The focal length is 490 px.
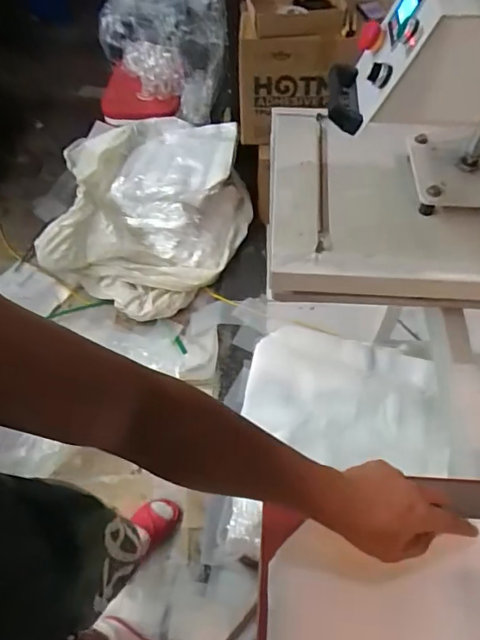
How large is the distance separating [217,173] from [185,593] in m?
1.321

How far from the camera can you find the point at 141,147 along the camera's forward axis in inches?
76.69

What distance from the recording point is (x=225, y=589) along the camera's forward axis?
4.141ft

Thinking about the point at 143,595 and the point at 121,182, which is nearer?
the point at 143,595

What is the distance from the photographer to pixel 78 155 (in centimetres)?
210.1

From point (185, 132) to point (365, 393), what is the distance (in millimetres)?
1363

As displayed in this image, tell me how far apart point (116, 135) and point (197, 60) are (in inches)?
17.72

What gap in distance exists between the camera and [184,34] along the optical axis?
2.022 metres

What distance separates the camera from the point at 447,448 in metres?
0.969

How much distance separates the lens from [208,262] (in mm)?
1819

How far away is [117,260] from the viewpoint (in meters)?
1.792

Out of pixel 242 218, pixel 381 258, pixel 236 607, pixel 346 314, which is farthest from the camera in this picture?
pixel 242 218

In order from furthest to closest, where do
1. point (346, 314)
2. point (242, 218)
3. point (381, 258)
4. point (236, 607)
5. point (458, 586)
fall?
point (242, 218) > point (346, 314) > point (236, 607) > point (381, 258) > point (458, 586)

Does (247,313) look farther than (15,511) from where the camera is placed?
Yes

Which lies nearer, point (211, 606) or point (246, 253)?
point (211, 606)

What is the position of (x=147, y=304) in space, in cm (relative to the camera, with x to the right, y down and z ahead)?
(-34.1, -5.9, 180.1)

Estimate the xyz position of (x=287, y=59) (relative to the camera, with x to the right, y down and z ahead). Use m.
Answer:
(0.145, -0.802, 1.504)

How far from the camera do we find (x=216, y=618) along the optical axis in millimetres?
1217

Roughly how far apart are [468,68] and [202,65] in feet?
5.301

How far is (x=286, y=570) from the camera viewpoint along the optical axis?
1.708 ft

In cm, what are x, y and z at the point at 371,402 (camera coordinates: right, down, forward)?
(28.3, 17.7, 105.1)

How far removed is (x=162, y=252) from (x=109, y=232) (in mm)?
206

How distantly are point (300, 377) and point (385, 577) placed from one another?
1.972 feet
